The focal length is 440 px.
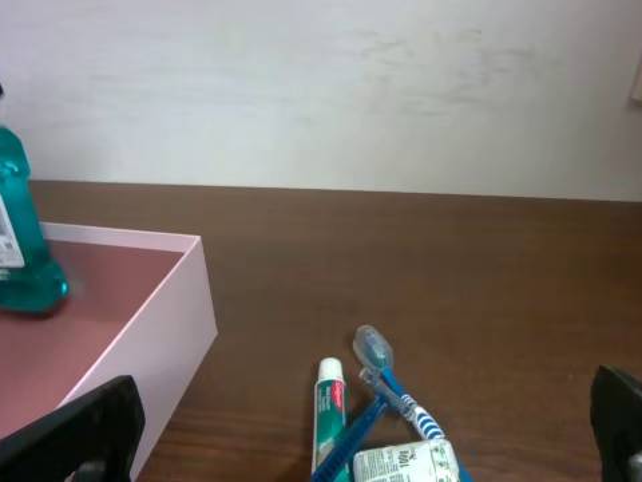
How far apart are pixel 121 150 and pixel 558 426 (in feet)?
2.040

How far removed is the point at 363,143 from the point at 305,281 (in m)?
0.251

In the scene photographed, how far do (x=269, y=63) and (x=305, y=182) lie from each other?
0.549 feet

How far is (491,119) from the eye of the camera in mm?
561

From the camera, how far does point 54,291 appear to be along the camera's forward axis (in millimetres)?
343

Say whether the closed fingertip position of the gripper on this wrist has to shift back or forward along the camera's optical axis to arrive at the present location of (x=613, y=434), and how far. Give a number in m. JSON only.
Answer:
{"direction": "back", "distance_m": 0.020}

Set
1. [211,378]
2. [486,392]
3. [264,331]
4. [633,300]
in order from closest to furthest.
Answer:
[486,392], [211,378], [264,331], [633,300]

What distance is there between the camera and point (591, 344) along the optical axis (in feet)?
1.129

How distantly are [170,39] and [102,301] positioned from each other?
0.353m

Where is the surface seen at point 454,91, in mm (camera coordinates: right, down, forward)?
(172, -192, 548)

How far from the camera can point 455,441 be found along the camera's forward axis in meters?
0.271

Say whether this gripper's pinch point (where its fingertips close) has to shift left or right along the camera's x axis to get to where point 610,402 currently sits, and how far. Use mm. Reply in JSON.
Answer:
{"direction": "right", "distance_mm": 48}

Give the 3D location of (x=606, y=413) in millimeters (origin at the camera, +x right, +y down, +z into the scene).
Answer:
(53, 32, 77)

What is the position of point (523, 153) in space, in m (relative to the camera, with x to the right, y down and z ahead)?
(0.280, -0.121, 0.580)

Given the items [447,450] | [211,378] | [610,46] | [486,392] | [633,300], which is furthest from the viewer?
[610,46]

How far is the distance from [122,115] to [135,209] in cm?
13.7

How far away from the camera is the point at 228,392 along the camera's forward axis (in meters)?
0.310

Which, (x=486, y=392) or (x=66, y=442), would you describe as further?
(x=486, y=392)

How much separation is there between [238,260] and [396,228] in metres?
0.194

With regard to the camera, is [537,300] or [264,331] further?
[537,300]

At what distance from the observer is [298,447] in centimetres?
27.1

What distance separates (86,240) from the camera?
33.5 cm

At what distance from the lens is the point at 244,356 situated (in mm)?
342

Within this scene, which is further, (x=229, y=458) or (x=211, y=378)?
(x=211, y=378)

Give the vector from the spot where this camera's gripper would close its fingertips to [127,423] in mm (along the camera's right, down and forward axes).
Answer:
(-43, 1, -9)

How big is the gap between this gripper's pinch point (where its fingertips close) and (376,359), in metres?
0.227

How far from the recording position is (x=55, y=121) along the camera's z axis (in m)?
0.622
